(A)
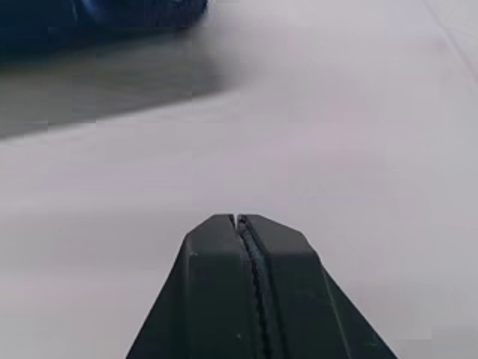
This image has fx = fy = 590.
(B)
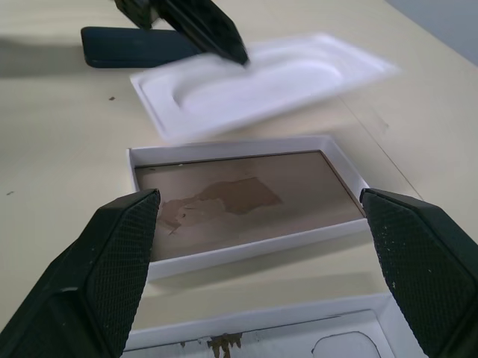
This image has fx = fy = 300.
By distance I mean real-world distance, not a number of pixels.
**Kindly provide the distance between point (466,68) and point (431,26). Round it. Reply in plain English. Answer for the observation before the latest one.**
Best guess: 3 cm.

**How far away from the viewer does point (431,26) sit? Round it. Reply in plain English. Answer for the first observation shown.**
Maybe 29 cm.

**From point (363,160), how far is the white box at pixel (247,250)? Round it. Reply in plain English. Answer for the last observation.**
It's about 17 cm.

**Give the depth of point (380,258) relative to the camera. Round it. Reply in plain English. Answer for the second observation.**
Estimated at 9 cm.

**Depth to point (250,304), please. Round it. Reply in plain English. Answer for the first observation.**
That's 7 cm.

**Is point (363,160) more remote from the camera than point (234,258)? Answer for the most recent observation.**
Yes

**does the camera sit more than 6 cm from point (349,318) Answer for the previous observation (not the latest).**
Yes

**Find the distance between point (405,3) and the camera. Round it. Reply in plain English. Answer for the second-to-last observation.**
Estimated at 30 cm.

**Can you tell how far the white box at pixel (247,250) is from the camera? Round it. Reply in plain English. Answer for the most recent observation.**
I'd estimate 19 cm.

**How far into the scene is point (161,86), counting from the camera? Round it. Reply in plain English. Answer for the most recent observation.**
Point (161,86) sits about 21 cm away.

